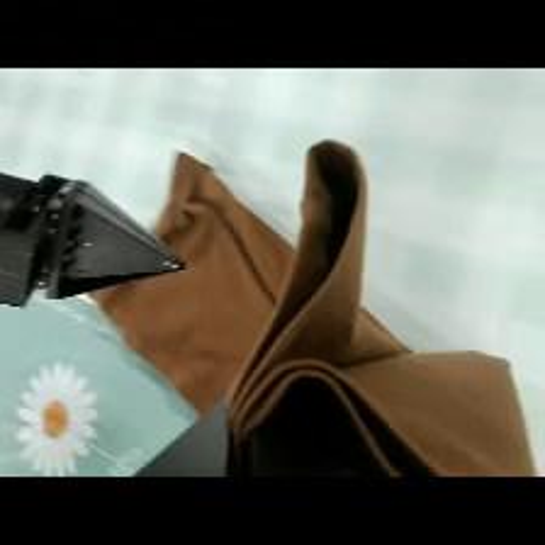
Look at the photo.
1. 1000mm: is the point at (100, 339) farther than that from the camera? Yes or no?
no
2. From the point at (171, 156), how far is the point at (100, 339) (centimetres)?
about 21.2cm
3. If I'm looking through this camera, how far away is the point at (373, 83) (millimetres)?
about 495mm
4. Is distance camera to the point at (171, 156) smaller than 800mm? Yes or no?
yes
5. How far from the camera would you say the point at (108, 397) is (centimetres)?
about 58.7cm
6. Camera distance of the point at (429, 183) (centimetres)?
about 45.8cm
